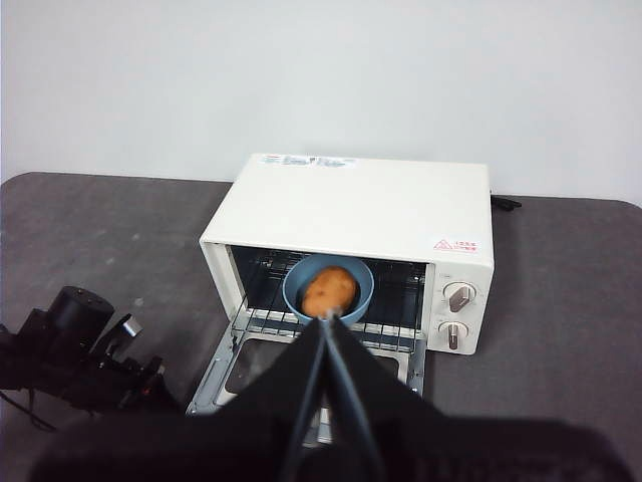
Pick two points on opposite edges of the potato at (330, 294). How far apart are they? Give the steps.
True span ≈ 5.9 cm
Edge pixels: (310, 284), (350, 304)
Apparent span = sqrt((350 - 310)^2 + (304 - 284)^2) = 45 px
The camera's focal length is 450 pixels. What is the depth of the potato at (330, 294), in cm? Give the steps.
Depth = focal length * true span / apparent span = 450 * 5.9 / 45 = 59.0 cm
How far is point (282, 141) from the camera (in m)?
0.90
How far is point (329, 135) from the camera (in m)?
0.87
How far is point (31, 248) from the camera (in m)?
0.88
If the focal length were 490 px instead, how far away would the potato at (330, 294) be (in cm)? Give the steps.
Depth = focal length * true span / apparent span = 490 * 5.9 / 45 = 64.2 cm
